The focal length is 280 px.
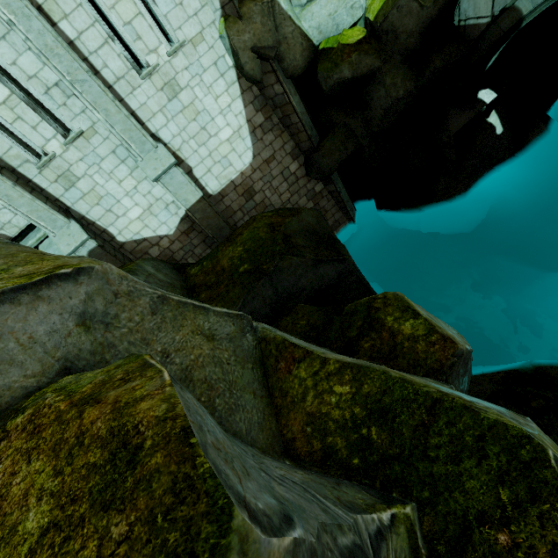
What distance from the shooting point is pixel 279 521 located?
1.08 m

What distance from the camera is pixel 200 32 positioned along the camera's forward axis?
722 cm

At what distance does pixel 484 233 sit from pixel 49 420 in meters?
14.4

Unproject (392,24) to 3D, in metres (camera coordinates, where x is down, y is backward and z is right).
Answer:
(-5.90, -6.49, 2.62)

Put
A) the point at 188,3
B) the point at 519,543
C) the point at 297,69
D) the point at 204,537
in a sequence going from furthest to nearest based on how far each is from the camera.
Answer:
the point at 297,69 > the point at 188,3 > the point at 519,543 > the point at 204,537

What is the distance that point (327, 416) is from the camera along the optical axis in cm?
245

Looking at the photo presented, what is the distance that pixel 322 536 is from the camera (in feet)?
4.27

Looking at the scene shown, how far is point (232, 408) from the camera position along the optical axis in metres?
2.60

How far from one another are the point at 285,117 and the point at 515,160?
8756 mm

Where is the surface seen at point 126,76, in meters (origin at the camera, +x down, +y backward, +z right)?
(-5.04, -6.98, -3.79)

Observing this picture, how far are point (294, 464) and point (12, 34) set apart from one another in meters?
9.33

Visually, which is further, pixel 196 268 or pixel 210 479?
pixel 196 268

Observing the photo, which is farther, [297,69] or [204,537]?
[297,69]

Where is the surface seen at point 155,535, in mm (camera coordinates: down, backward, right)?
(854, -937, -409)

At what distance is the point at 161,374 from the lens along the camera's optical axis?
1.49m

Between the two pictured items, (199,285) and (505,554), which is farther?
(199,285)

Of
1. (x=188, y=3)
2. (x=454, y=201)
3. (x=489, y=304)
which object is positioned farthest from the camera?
(x=454, y=201)

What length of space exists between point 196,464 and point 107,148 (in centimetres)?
888

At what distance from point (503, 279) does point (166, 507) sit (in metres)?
12.7

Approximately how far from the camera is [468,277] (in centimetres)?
1112

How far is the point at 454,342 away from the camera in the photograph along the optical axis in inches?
167

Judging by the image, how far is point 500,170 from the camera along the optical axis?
10551 millimetres

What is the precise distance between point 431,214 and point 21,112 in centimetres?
1293
